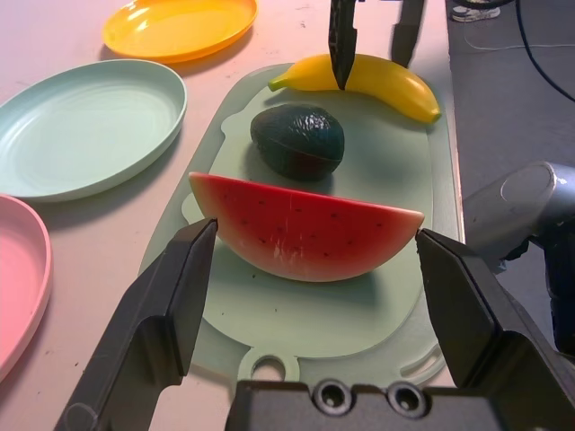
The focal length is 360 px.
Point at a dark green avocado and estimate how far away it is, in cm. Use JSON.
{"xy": [298, 138], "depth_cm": 25.4}
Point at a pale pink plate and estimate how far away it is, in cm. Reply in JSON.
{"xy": [24, 240], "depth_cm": 26.8}
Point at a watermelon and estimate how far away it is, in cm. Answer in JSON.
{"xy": [294, 233], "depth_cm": 19.1}
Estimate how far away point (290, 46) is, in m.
0.423
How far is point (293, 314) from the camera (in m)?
0.215
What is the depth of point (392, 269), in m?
0.228
